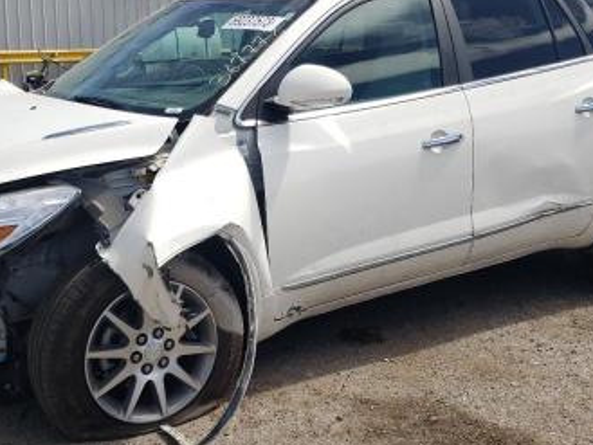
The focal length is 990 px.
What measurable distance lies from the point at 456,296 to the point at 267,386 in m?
1.66

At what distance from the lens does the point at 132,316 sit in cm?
375

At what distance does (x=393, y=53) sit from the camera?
4.53 m

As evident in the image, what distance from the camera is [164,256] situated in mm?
3507

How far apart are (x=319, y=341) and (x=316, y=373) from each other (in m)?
0.42

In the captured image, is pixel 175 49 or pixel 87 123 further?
pixel 175 49

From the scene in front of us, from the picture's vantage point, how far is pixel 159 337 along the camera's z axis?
12.5ft

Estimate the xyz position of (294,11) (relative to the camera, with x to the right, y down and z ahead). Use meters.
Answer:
(-0.01, -0.92, 4.35)

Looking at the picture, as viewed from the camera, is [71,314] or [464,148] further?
[464,148]

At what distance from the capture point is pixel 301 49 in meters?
4.22

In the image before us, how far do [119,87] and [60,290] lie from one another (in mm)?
1308

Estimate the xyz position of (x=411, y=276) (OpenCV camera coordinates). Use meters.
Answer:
(0.53, 0.25, 4.60)

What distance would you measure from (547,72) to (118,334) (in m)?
2.55

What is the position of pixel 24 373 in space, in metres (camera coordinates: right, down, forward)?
(-1.04, 0.58, 3.74)

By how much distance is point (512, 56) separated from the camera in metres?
4.89

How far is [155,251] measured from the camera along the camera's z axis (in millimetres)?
3472

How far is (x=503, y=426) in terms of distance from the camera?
401 cm

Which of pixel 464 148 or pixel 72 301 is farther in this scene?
pixel 464 148

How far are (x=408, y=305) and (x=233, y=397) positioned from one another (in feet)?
6.14

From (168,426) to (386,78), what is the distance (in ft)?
5.90

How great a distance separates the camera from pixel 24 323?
367cm
